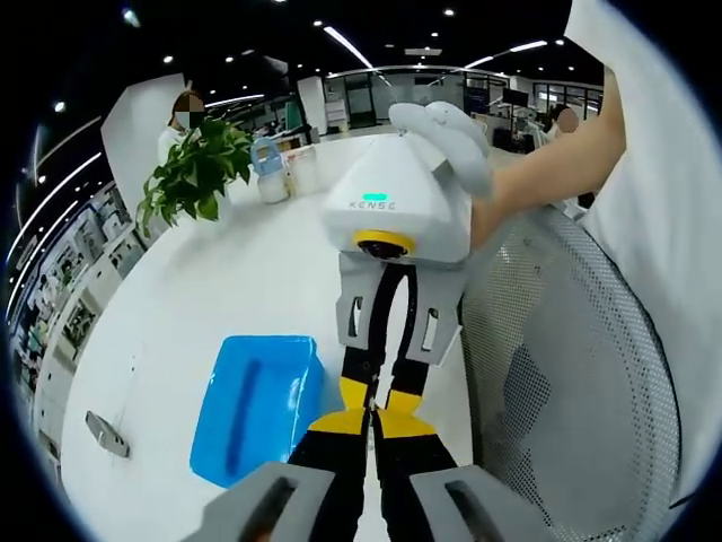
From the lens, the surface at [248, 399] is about 23.3 centimetres away.
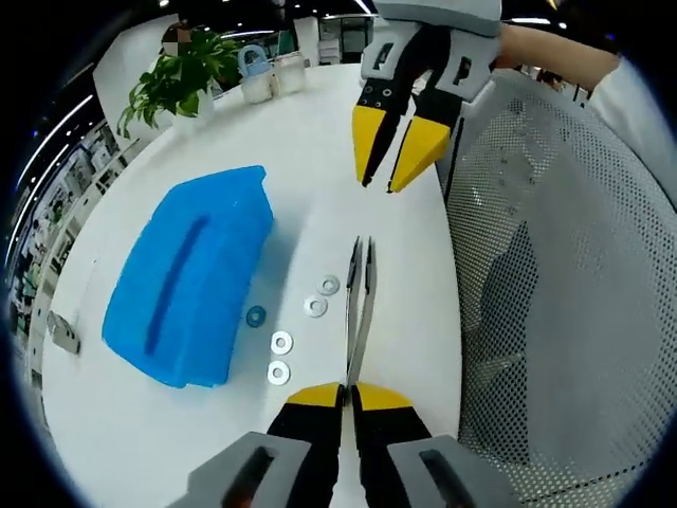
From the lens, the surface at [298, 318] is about 14.4 centimetres away.
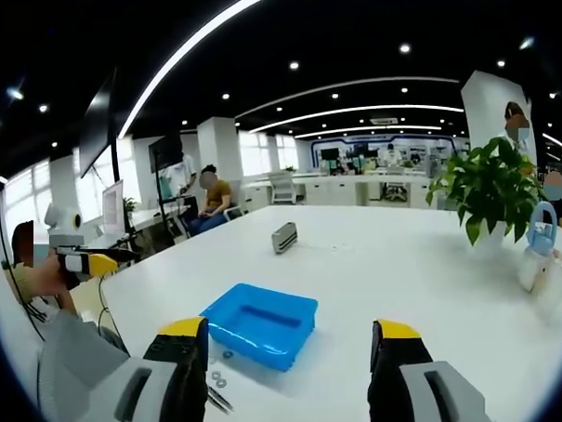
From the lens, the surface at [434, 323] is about 21.2 centimetres away.
